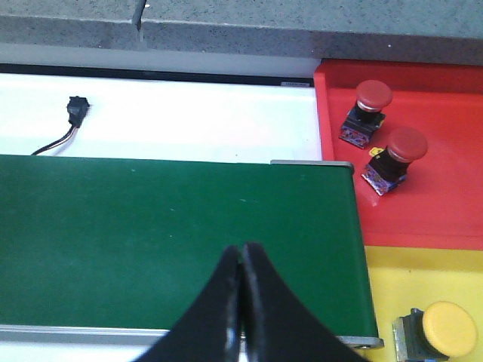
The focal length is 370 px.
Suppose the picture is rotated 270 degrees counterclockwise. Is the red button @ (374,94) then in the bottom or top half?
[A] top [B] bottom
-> B
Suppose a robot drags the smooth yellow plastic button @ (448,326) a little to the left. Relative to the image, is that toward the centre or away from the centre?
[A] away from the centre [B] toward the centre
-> B
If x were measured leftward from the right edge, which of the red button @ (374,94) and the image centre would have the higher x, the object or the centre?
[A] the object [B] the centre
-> B
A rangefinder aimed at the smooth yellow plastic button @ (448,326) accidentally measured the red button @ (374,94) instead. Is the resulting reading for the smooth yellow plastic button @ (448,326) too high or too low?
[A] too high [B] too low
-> A
